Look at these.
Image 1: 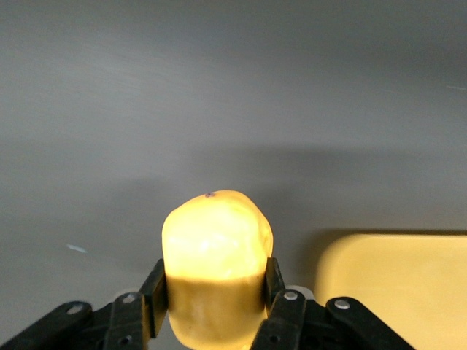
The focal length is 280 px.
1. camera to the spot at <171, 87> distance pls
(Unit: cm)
24.7 cm
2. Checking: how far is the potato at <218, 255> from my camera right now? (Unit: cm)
13.6 cm
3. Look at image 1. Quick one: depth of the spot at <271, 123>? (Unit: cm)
25.5 cm
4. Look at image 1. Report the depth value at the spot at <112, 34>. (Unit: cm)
23.7 cm
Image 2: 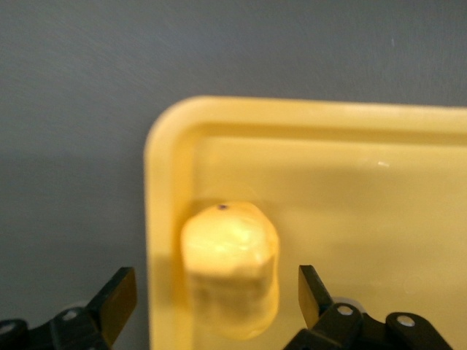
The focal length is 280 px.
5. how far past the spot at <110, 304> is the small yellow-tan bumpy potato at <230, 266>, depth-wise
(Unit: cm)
3.7 cm
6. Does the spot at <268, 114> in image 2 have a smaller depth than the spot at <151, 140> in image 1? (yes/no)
yes
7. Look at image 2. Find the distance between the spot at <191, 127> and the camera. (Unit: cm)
16.6 cm
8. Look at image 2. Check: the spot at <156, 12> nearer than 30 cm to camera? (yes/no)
yes
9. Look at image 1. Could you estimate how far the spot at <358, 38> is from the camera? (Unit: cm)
24.1 cm
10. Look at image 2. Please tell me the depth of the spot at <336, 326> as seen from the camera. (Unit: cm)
9.7 cm
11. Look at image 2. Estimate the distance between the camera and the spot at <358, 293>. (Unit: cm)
20.4 cm
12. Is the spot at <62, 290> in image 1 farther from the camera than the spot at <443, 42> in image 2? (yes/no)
yes
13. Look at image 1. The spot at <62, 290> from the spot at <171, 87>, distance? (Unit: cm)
23.3 cm
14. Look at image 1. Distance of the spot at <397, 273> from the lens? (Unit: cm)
27.7 cm
